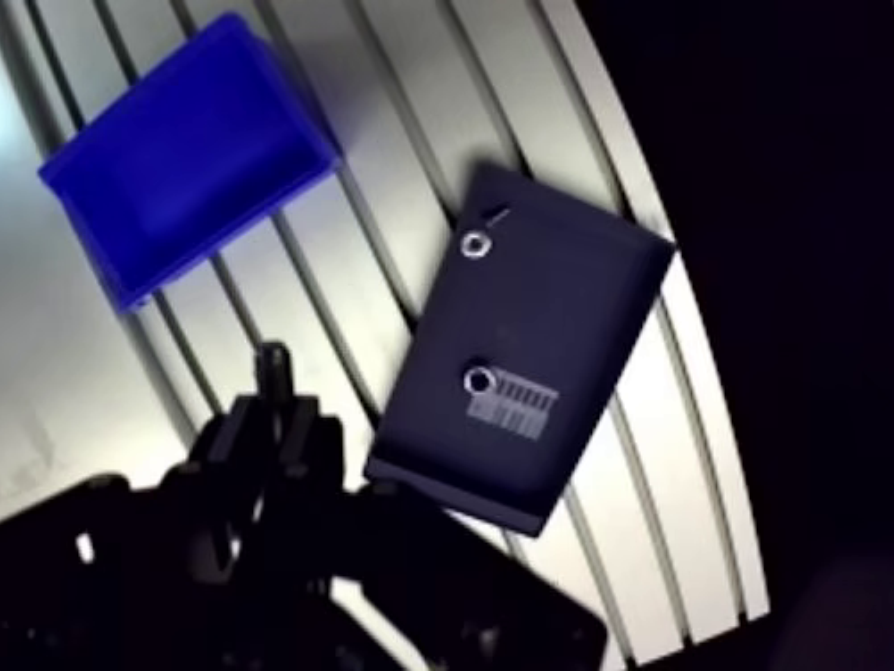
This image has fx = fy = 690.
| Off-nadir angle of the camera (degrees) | 14 |
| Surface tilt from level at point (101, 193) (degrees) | 61 |
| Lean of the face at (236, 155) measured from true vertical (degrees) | 88 |
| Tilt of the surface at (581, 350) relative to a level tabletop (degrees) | 2 |
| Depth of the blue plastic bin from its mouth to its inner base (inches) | 2.7 |
